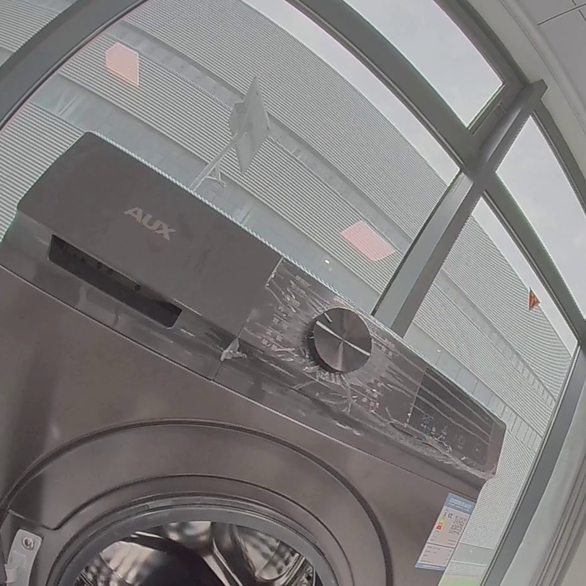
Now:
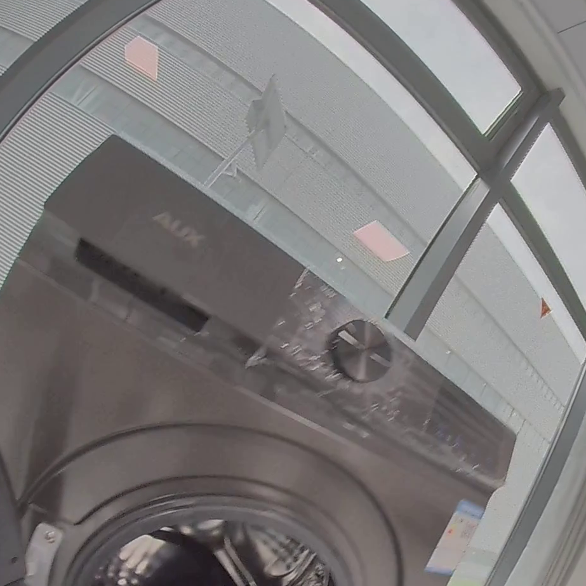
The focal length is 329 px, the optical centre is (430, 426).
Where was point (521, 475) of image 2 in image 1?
[513, 470]
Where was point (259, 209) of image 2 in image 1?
[245, 213]
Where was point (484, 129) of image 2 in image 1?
[467, 123]
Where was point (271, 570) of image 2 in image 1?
[262, 574]
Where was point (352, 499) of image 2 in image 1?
[337, 495]
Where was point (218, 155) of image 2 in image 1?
[201, 160]
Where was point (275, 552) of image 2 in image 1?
[265, 555]
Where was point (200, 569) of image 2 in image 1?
[189, 576]
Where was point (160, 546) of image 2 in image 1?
[149, 554]
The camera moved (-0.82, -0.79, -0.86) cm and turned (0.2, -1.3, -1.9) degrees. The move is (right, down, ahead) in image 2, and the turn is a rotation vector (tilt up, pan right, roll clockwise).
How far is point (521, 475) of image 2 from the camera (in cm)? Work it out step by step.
Match in image 1: (513, 470)
Lens distortion: small
Without the rotation = (513, 470) rotated by (-0.2, 1.3, 1.9) degrees = (519, 474)
Disparity in x = 519 - 521 = -2 px, too small to triangulate
Depth ≈ 197.9 cm
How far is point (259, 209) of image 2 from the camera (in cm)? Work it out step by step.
Match in image 1: (245, 213)
Lens distortion: too large to triangulate
Depth ≈ 83.9 cm
